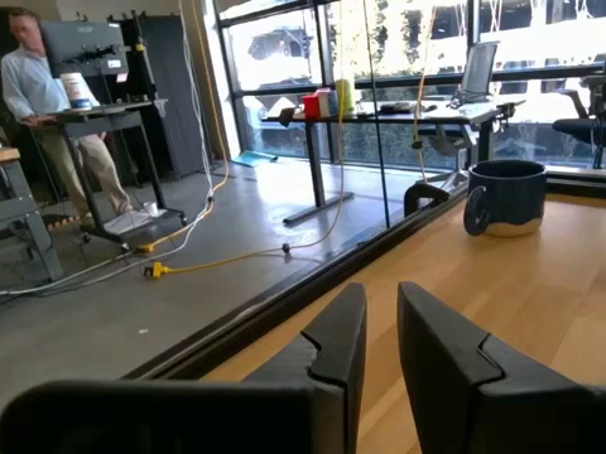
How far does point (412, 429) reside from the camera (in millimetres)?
286

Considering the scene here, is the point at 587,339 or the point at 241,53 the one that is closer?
the point at 587,339

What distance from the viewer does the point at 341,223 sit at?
308.7 cm

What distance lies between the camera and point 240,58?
4.729 m

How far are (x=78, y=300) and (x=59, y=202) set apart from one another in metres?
2.155

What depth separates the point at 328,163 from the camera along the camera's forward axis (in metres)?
4.420

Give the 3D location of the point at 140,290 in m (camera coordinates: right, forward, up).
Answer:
(-0.944, 2.473, -0.375)

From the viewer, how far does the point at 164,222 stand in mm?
3302

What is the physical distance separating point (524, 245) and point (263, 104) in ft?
14.794

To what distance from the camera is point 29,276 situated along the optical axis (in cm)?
280.3

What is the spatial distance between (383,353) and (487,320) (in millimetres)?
113

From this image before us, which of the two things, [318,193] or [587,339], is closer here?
[587,339]

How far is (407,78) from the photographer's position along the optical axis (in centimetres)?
348.8

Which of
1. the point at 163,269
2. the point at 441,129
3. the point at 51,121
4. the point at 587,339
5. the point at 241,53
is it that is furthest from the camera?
the point at 241,53

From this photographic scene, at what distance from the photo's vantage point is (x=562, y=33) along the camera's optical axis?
8.705 ft

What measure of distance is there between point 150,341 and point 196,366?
175.4cm

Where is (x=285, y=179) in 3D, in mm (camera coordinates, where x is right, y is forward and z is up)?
(-169, 4363, 499)

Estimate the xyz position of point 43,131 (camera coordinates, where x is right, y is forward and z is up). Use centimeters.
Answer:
(-184.9, 307.8, 68.2)

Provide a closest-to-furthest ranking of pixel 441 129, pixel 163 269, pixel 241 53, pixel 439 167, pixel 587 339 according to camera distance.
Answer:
pixel 587 339
pixel 441 129
pixel 163 269
pixel 439 167
pixel 241 53

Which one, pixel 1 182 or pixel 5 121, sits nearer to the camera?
pixel 1 182

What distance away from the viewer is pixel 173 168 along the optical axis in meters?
4.690

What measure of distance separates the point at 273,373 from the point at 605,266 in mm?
528

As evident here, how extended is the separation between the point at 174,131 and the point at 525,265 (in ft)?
15.024
